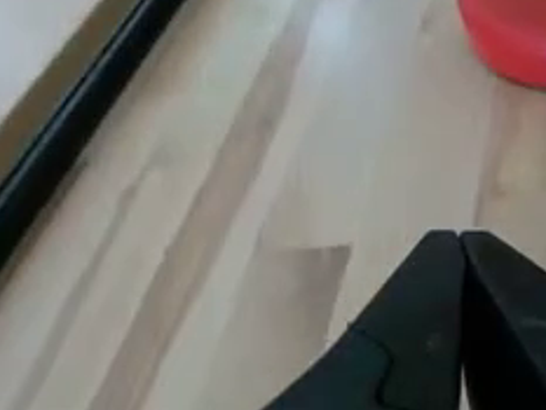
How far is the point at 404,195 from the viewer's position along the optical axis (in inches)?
11.41

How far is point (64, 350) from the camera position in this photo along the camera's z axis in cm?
33.3

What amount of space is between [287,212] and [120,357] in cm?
8.5

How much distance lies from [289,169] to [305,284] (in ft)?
0.227

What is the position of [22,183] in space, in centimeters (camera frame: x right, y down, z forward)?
(-13.1, -1.2, 42.8)

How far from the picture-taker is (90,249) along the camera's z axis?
37.4 cm

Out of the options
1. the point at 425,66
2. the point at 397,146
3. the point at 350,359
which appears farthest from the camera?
the point at 425,66

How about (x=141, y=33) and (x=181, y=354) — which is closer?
(x=181, y=354)

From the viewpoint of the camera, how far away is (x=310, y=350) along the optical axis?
263 mm

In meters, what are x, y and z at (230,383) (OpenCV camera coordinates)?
(-0.013, 0.060, 0.272)

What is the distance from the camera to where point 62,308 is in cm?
35.3

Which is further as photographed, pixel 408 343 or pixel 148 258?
pixel 148 258

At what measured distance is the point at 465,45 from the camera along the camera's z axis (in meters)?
0.335

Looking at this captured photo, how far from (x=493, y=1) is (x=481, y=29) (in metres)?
0.014

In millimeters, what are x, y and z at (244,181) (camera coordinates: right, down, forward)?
(-11, -11, 349)

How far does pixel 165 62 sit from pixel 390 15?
157mm

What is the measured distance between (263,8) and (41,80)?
17.4 centimetres

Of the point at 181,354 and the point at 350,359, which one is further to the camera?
the point at 181,354

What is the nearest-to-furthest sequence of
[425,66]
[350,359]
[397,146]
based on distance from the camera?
[350,359]
[397,146]
[425,66]

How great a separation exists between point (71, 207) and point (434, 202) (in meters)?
0.210

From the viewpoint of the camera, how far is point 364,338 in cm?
7.2

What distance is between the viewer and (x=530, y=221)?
0.250 meters

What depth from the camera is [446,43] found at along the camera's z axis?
1.127 feet
